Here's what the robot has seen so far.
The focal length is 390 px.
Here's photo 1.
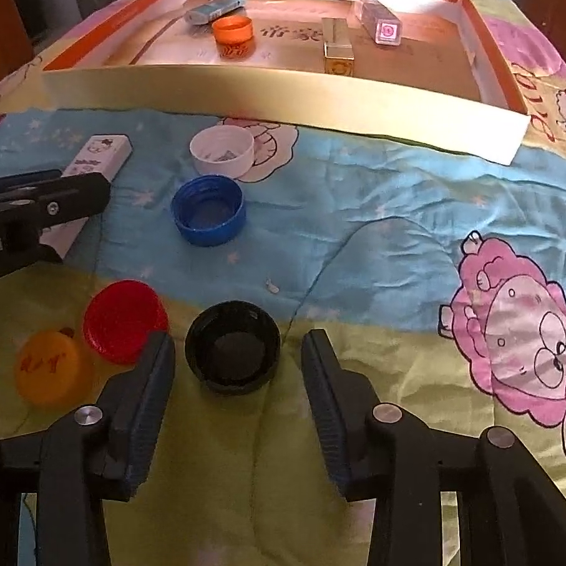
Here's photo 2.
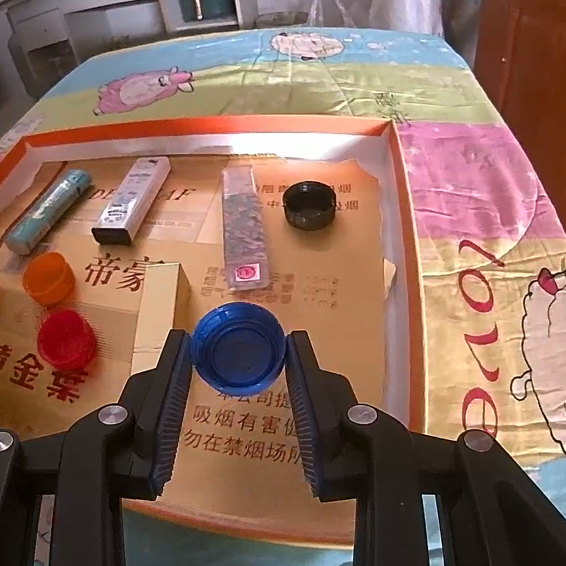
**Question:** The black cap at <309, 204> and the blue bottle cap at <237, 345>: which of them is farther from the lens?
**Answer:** the black cap

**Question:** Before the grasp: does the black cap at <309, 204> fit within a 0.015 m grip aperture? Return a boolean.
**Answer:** false

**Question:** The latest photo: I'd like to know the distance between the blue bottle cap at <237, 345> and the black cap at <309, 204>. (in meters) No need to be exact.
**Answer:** Roughly 0.11 m.

